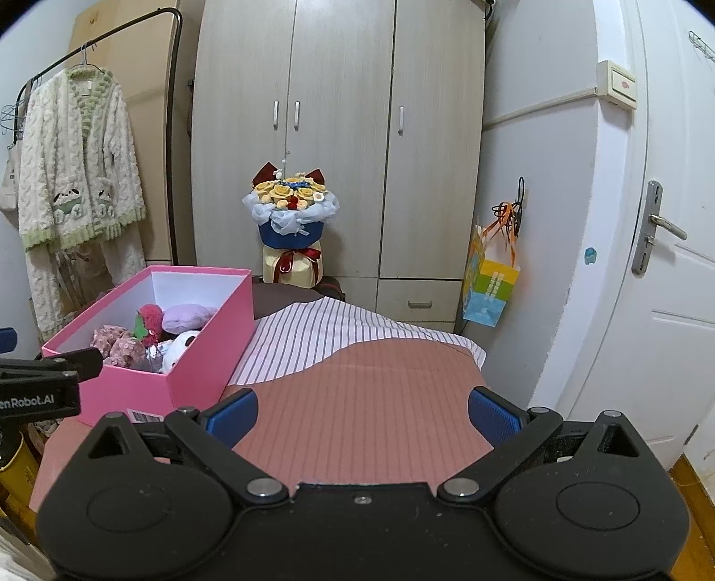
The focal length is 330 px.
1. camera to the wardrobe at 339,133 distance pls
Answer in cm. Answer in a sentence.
It's roughly 102.1 cm from the lens.
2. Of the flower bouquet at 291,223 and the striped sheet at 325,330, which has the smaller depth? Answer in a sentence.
The striped sheet is in front.
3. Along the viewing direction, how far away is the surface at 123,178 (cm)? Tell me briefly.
Maybe 94.0 cm.
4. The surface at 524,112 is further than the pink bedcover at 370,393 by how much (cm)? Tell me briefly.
Roughly 33.5 cm farther from the camera.
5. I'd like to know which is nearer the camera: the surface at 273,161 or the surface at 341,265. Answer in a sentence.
It's the surface at 273,161.
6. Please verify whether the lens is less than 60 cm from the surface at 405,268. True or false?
False
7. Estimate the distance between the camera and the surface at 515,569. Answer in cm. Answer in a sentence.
It's about 3.4 cm away.
